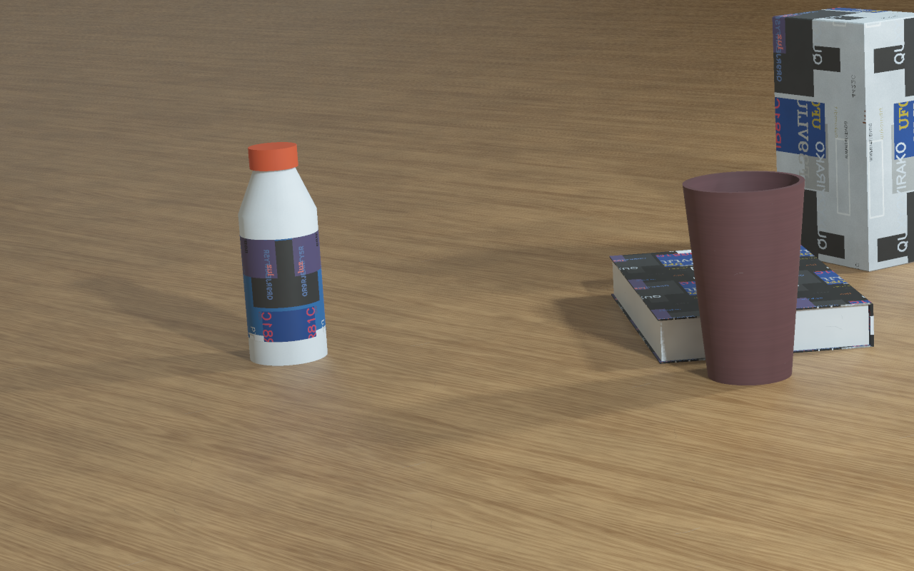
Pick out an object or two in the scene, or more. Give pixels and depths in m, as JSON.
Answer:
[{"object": "box", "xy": [849, 130], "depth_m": 1.506}, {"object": "bottle", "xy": [280, 260], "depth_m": 1.344}]

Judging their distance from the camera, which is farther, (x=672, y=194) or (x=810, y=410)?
(x=672, y=194)

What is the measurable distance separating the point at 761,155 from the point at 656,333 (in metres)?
0.718

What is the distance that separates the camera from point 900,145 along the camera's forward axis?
59.47 inches

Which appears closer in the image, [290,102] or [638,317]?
[638,317]

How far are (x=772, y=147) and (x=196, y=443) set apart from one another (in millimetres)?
976

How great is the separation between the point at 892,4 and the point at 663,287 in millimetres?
1957

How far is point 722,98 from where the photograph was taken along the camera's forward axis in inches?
93.71

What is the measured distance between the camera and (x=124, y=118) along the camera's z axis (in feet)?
8.252

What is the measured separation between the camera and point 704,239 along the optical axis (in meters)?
1.236

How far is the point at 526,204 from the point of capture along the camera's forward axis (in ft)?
6.038

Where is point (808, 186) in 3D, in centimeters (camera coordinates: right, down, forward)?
(24.8, -7.0, 155.2)

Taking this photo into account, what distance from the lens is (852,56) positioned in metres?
1.490

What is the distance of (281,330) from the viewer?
4.441ft

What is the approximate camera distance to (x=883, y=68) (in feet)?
4.893

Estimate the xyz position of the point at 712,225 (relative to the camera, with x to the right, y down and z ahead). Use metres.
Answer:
(0.143, -0.034, 1.228)

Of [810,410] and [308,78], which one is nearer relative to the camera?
[810,410]

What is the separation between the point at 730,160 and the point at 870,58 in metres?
0.512
